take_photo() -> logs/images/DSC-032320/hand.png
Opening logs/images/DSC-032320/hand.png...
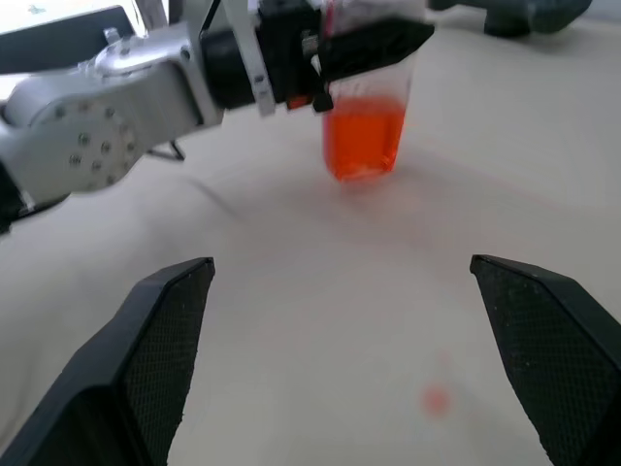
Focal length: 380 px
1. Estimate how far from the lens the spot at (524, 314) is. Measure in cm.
8.0 centimetres
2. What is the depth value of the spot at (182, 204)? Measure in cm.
33.4 centimetres
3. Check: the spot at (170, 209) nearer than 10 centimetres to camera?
no
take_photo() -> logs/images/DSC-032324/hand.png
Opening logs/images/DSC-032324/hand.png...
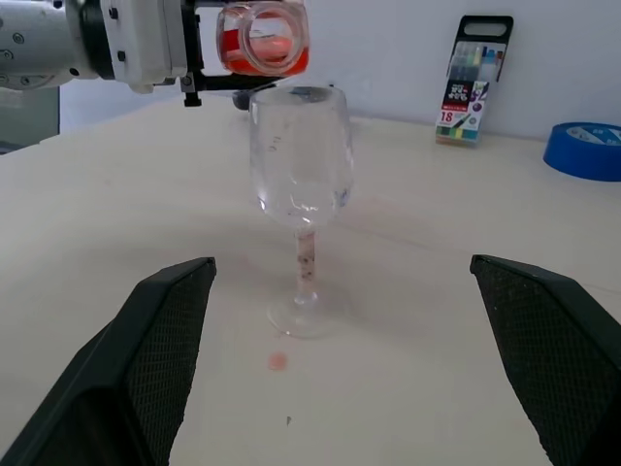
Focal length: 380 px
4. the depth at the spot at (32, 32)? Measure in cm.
23.5 centimetres
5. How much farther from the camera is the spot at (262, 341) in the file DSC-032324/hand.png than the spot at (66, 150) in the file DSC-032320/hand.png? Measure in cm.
7.8 centimetres
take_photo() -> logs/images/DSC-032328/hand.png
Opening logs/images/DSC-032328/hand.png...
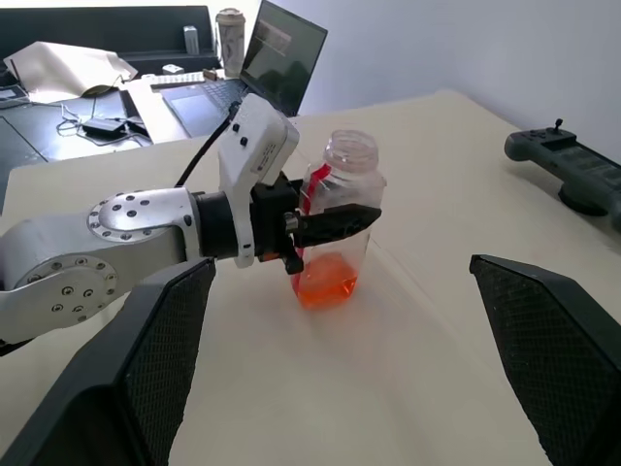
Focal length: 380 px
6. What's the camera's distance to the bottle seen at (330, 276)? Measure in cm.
35.6 centimetres
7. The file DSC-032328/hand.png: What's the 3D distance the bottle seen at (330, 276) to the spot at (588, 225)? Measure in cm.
36.4 centimetres
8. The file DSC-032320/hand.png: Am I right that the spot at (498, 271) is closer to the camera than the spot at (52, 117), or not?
yes
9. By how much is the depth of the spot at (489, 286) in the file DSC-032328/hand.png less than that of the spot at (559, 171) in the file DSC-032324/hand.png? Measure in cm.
44.7 centimetres
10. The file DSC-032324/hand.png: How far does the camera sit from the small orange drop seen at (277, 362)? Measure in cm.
27.6 centimetres
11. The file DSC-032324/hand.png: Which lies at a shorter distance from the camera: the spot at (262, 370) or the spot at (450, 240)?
the spot at (262, 370)
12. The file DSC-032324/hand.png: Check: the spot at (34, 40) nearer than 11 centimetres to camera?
no
